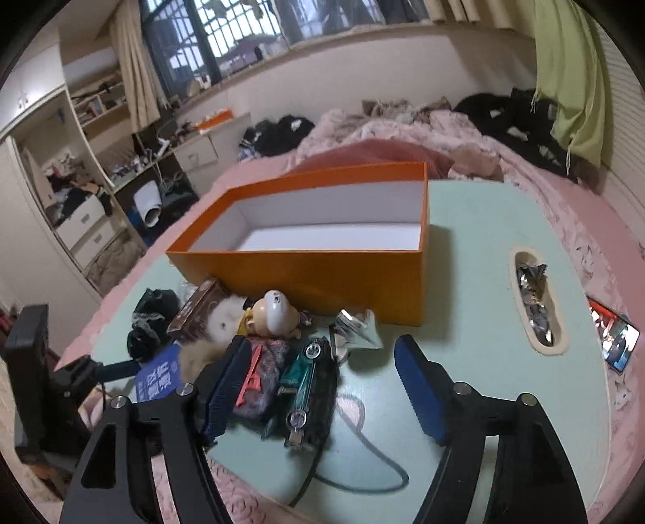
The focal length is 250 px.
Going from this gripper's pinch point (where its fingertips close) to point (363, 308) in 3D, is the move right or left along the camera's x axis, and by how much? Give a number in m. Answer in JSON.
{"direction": "right", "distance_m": 0.026}

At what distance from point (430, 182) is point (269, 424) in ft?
1.05

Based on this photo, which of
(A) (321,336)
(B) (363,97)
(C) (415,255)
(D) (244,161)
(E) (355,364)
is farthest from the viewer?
(D) (244,161)

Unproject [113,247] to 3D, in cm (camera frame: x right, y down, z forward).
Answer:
(-160.1, -20.8, 138.4)

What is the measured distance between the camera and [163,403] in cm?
6.1

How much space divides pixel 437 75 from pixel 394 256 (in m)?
1.33

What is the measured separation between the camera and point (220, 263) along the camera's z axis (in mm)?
180

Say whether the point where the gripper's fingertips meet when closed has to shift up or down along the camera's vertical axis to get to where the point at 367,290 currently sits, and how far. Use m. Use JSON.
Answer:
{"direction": "up", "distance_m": 0.027}

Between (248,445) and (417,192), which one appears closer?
(248,445)

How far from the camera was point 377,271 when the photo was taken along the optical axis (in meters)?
0.14

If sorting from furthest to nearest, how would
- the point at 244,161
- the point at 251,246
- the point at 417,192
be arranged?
the point at 244,161 > the point at 251,246 > the point at 417,192

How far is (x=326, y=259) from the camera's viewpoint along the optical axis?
0.14 meters

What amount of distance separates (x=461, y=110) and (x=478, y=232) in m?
1.11

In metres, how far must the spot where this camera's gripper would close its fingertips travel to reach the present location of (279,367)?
0.03

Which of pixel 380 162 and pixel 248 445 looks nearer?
pixel 248 445

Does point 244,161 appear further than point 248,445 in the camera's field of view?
Yes

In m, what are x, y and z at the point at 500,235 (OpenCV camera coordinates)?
(0.171, -0.038, 0.194)

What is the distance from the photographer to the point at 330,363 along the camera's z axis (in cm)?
14.6

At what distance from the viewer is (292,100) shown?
3.979 ft

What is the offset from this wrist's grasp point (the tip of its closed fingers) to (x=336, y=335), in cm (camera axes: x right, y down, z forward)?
(0.8, 0.6, 4.3)

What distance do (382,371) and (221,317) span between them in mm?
125

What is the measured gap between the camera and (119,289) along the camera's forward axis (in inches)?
29.34

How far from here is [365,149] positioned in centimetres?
39.5

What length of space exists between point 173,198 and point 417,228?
5.944ft

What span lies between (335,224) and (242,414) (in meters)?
0.21

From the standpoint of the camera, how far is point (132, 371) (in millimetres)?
189

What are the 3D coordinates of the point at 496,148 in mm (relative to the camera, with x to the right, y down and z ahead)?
(564, -409, 587)
